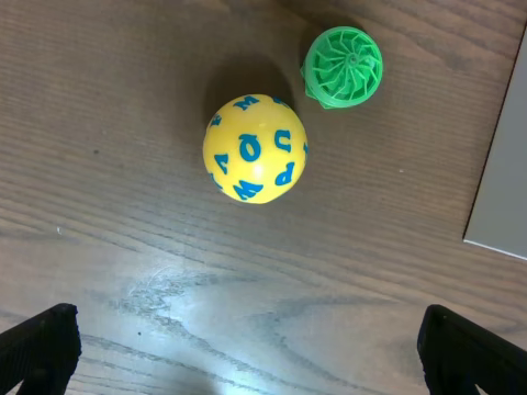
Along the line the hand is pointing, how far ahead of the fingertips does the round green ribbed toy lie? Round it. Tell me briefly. Looks like 7 inches.
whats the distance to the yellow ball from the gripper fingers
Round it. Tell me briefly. My estimate: 5 inches.
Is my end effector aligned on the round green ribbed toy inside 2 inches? no
